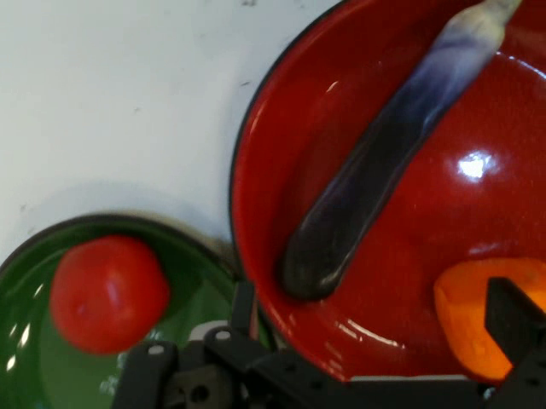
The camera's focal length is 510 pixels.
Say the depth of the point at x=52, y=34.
358 millimetres
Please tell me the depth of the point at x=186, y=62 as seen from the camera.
339 millimetres
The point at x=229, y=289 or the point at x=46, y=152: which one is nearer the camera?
the point at x=229, y=289
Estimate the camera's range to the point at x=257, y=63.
329 millimetres
